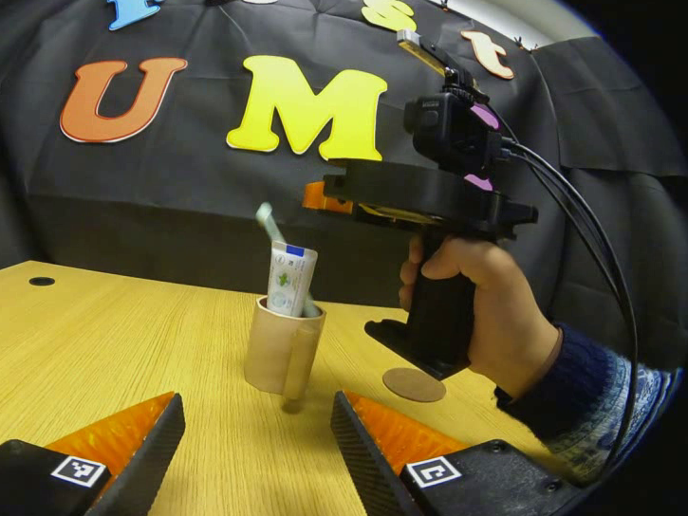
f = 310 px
proximity winner the spot at column 387, row 364 vs the cup at column 284, row 350: The cup at column 284, row 350
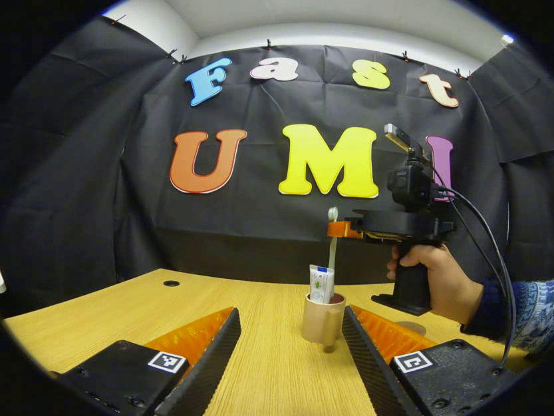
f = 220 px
proximity winner the worktop at column 271, row 378 vs the cup at column 322, row 320: The worktop
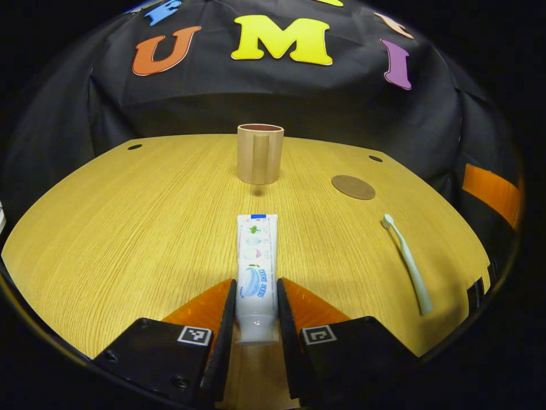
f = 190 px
proximity winner the cup at column 260, row 154 vs the toothpaste at column 256, row 267: The toothpaste
